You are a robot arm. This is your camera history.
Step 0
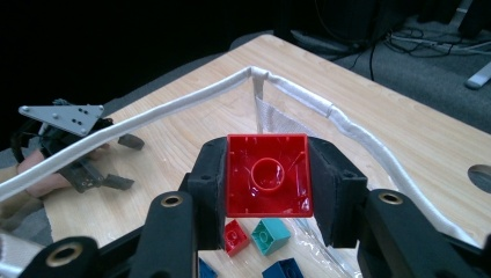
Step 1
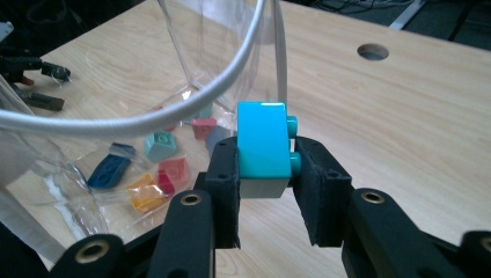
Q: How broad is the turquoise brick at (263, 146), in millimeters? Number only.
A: 20
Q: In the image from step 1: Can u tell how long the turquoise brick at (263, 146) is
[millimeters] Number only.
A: 41
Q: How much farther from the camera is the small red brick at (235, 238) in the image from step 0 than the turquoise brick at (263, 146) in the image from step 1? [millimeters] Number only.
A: 211
